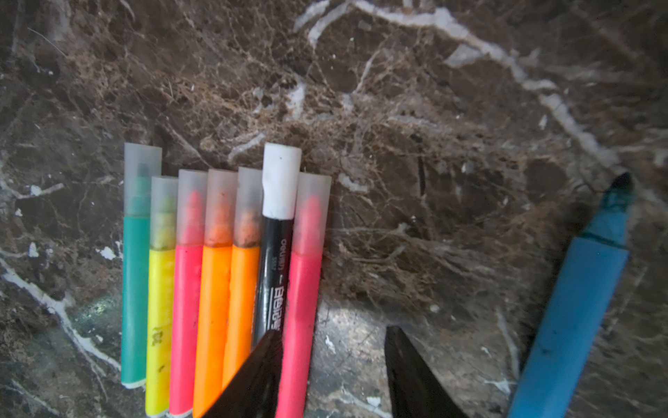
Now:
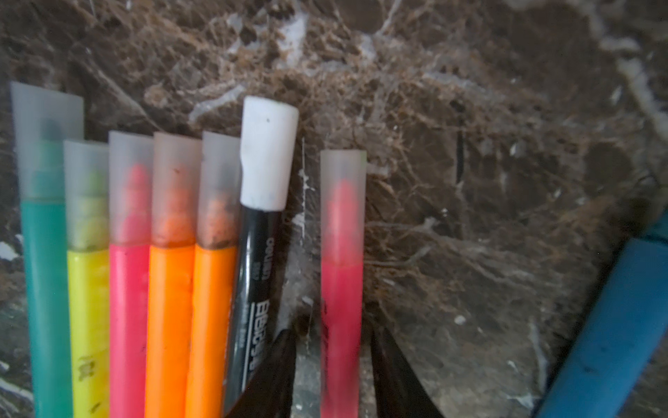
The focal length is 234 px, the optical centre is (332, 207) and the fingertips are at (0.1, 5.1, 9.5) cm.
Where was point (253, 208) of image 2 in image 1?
[271, 218]
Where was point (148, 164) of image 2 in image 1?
[203, 190]
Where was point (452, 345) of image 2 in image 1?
[430, 330]
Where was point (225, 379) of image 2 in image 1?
[251, 349]
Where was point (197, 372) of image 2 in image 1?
[232, 343]
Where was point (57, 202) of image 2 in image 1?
[145, 217]
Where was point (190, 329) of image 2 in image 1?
[228, 308]
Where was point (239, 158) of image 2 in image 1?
[262, 184]
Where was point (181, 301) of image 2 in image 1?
[222, 287]
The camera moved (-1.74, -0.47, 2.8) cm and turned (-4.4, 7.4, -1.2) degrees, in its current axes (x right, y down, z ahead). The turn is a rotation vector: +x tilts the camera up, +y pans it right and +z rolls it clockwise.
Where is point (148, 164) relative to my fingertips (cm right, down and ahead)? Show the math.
Same point in image 1: (203, 190)
Lens distortion: small
Without the rotation = (203, 190) rotated by (4.4, -7.4, 1.2) degrees = (159, 166)
Disparity in x = 159 - 148 = 11 px
Pixels from centre = 159 - 332 = -173 px
Depth = (focal length * move right - pixels from centre * move ahead) / disparity = (234 * (-1.74) - (-173) * 2.8) / 11 = (-407.16 - (-484.4)) / 11 = 77.24 / 11 = 7.0 cm
Right of the camera = (x - centre x) * depth / focal length = (148 - 332) * 7.0 / 234 = -5.5 cm
Down from the camera = (y - centre y) * depth / focal length = (164 - 207) * 7.0 / 234 = -1.3 cm
Offset = (right, down, depth) - fingertips = (-5.5, -1.3, 7.0) - (0.1, 5.1, 9.5) = (-5.6, -6.4, -2.5) cm
Is that point where the fingertips would close? no
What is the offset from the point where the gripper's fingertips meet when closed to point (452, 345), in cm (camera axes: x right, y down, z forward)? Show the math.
Same point in image 1: (430, 330)
Lens distortion: small
Without the rotation = (430, 330) rotated by (4.4, -7.4, 1.2) degrees = (391, 305)
Disparity in x = 391 - 452 = -61 px
Pixels from centre = 391 - 332 = 59 px
Depth = (focal length * move right - pixels from centre * move ahead) / disparity = (234 * (-1.74) - 59 * 2.8) / (-61) = (-407.16 - 165.2) / (-61) = -572.36 / (-61) = 9.4 cm
Right of the camera: about 4.8 cm
Down from the camera: about 5.1 cm
Offset = (right, down, depth) - fingertips = (4.8, 5.1, 9.4) - (0.1, 5.1, 9.5) = (4.7, 0.0, -0.1) cm
Is that point where the fingertips would close? maybe
